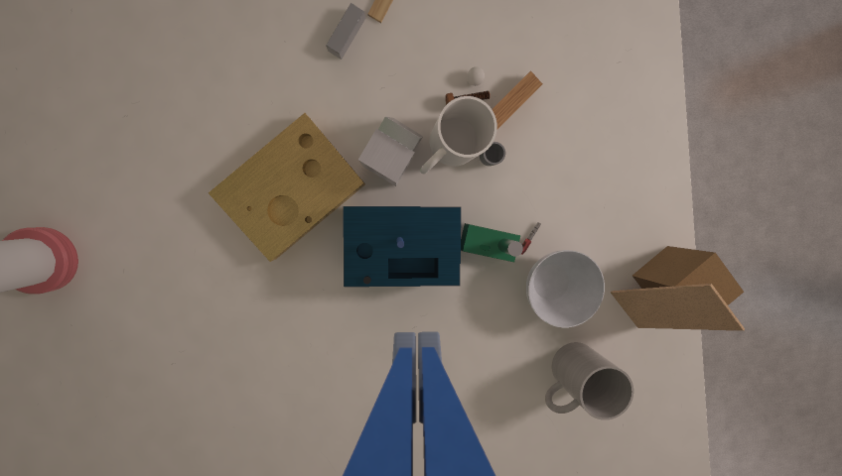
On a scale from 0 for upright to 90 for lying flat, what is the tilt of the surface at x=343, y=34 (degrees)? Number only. 89
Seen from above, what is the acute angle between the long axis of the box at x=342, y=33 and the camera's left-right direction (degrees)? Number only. 59
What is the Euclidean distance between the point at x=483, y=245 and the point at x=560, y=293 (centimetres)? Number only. 15.1
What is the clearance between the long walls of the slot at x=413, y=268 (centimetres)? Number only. 2.7
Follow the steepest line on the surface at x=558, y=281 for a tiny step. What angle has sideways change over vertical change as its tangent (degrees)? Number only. 90
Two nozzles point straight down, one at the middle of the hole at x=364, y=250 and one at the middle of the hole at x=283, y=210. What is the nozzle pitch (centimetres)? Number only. 12.4
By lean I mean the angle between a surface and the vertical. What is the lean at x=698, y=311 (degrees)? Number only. 24
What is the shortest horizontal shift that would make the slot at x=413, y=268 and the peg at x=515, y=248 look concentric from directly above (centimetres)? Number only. 13.4
